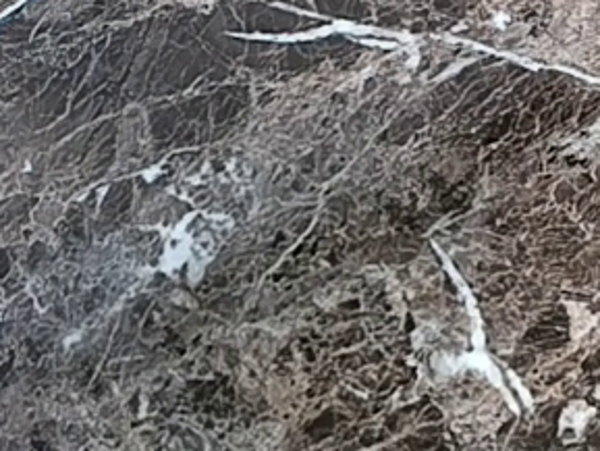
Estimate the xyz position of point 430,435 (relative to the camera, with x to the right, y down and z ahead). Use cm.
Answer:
(4.6, 7.3, 24.0)

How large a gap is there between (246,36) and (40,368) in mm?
161

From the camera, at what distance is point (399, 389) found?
0.806ft

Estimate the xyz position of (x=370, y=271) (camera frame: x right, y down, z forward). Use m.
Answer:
(0.026, 0.017, 0.259)

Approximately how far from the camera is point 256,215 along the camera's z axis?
27.2 centimetres

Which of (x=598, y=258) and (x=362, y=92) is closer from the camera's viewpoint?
(x=598, y=258)

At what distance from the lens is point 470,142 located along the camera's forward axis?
268 mm

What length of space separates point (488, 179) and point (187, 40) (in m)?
0.139

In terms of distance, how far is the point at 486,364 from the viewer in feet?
0.799

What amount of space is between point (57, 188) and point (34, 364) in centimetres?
7.4

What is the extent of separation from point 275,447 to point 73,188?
13.4 cm

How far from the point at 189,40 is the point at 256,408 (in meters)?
0.156

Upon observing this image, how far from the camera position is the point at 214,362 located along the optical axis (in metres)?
0.258

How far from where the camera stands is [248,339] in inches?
10.18

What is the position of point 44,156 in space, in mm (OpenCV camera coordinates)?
(-110, -31, 293)

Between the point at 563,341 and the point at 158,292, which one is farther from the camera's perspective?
the point at 158,292

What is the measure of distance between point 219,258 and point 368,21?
0.379 feet

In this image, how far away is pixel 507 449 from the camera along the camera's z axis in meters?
0.234

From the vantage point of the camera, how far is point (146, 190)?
281mm

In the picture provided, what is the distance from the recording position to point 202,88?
29.1cm

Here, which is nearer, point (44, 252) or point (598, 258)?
point (598, 258)
